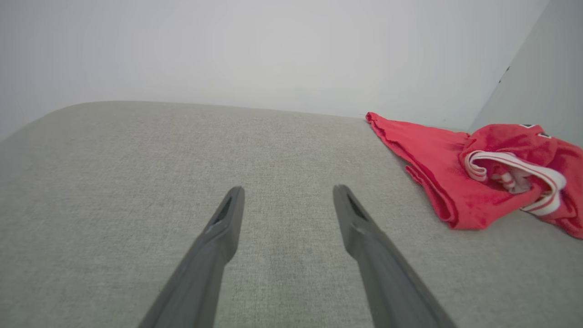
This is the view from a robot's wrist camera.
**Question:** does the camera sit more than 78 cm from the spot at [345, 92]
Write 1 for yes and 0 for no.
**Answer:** 0

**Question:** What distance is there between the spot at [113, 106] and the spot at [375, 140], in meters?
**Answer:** 0.43 m.

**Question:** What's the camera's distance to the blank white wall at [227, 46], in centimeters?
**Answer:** 47 cm.

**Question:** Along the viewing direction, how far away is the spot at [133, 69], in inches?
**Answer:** 18 in.

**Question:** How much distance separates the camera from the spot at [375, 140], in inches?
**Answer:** 13 in.

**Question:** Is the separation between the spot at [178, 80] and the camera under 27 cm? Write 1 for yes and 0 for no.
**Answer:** 0

